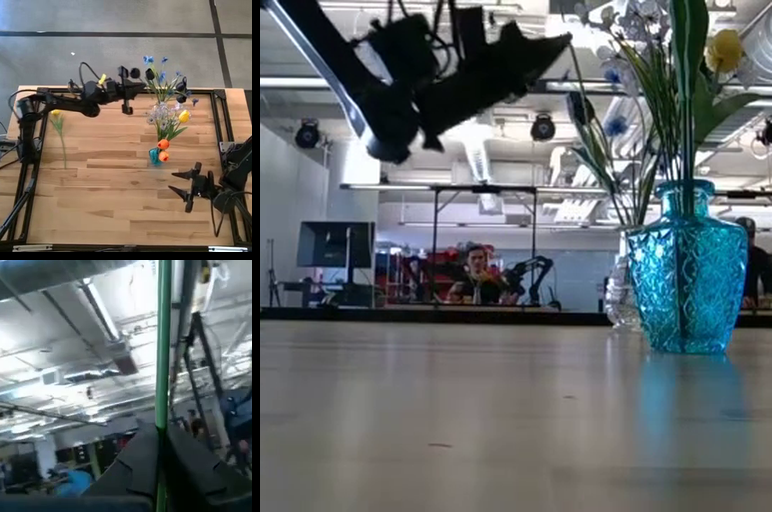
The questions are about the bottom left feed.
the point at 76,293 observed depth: 3.5 meters
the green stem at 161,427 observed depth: 0.1 meters
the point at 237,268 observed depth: 3.5 meters
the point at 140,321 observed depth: 4.2 meters
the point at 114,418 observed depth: 5.8 meters
